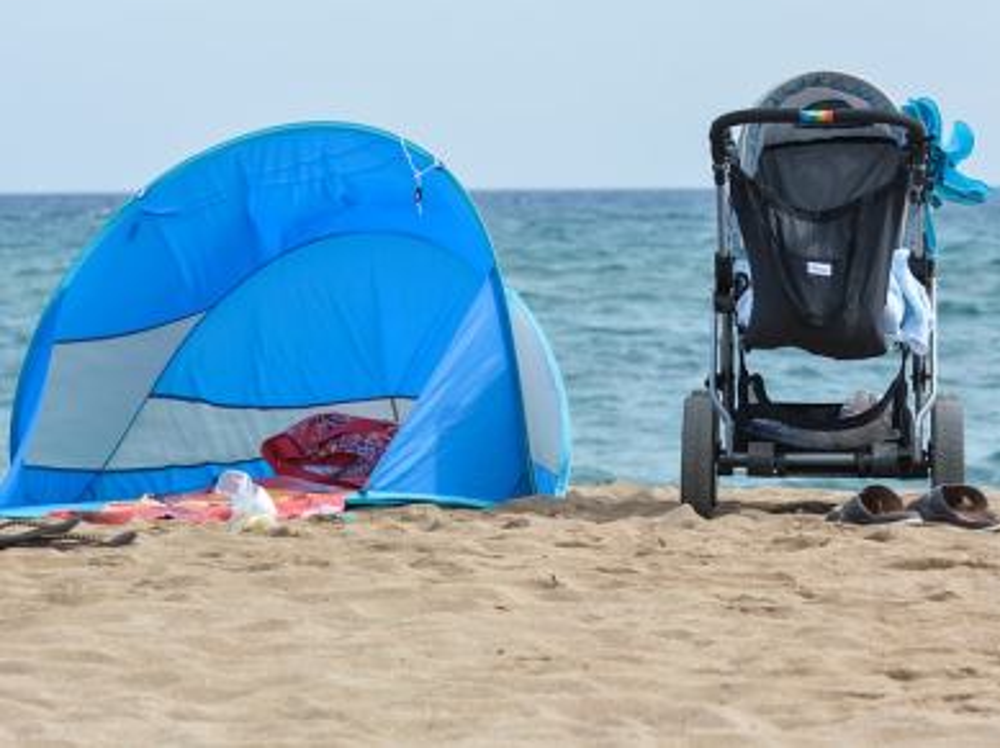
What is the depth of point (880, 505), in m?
12.245
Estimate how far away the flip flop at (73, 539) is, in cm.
1149.0
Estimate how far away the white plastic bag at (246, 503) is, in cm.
1233.1
